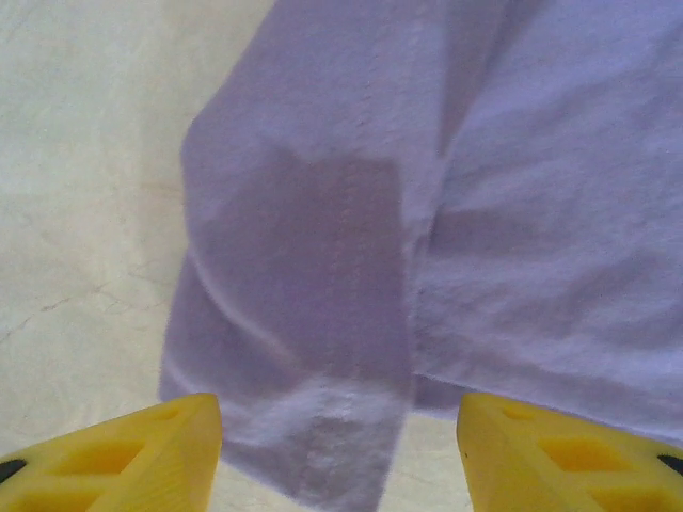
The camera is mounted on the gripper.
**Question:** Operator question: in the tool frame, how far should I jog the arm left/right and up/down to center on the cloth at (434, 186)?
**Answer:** right 2.3 centimetres, then up 4.4 centimetres

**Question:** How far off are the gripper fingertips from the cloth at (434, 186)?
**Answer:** 5.7 centimetres

